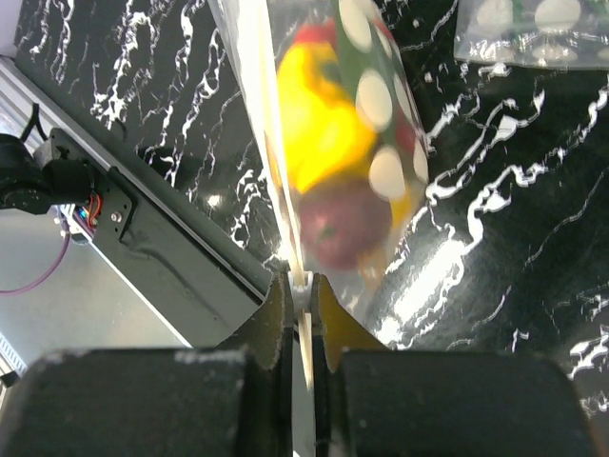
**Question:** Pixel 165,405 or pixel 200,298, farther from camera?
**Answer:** I think pixel 200,298.

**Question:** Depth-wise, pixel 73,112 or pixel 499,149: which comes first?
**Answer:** Pixel 499,149 is closer.

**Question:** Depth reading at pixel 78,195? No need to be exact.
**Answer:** Roughly 51 cm.

